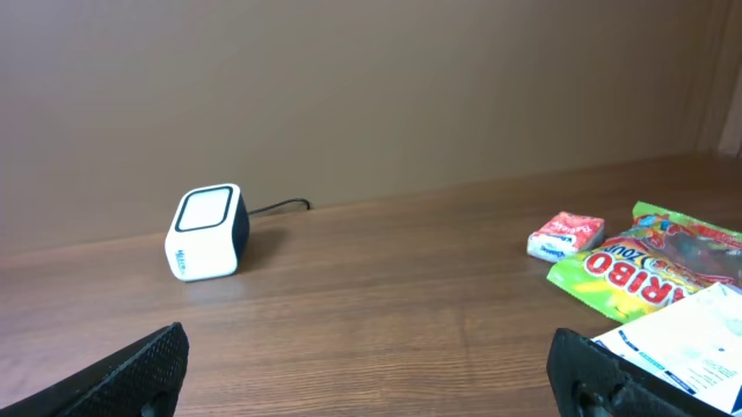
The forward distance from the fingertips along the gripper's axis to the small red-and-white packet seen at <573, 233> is 11.5 inches.
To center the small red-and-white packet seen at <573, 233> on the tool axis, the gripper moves 8.8 inches to the right and 4.9 inches down.
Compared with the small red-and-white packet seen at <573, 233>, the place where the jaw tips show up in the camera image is lower.
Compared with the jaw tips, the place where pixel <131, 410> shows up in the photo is lower.
